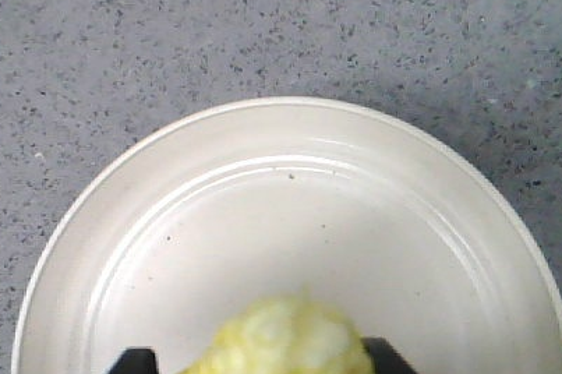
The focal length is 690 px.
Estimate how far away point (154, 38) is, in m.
0.296
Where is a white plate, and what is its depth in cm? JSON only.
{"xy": [258, 197], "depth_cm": 26.2}
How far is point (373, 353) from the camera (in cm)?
11.0
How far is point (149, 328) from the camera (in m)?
0.262
